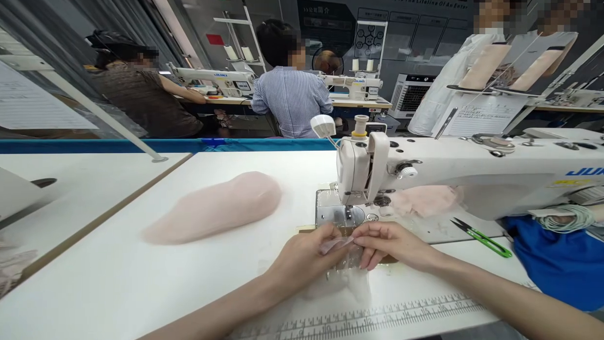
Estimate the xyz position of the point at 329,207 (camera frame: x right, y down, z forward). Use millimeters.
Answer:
(60, 108, 334)

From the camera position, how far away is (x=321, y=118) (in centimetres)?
17.4

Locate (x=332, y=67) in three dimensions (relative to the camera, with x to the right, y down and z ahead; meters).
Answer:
(0.375, -1.612, 1.862)

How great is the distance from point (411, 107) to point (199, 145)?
2.445 m

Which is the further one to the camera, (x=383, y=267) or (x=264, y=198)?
(x=264, y=198)

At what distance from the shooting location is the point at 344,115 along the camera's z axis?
139.5 cm

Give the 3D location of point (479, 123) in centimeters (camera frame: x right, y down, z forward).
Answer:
(51.9, -18.8, 34.1)

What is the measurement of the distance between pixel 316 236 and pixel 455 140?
0.854 ft

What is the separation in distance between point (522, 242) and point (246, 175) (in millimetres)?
566

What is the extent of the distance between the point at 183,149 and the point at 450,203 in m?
0.897

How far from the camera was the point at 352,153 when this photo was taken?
15.8 centimetres

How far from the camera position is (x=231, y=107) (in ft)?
5.493

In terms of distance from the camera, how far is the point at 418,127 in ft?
3.767

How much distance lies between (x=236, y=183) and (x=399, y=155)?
0.983 ft

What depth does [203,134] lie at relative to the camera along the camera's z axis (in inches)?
65.02

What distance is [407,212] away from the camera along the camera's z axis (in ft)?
0.920

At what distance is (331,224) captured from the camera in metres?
0.222

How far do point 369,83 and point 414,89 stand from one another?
107.6cm

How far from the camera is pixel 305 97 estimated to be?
91.9cm

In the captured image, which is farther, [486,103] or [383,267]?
[486,103]
